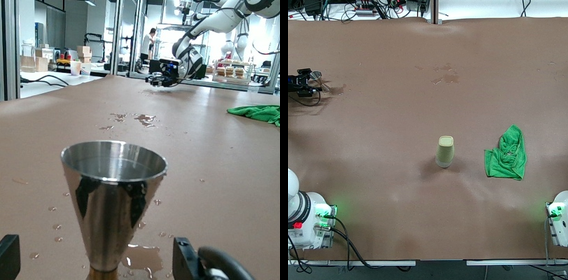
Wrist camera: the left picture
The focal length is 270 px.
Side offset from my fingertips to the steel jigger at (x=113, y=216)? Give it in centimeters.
Right 1 cm.
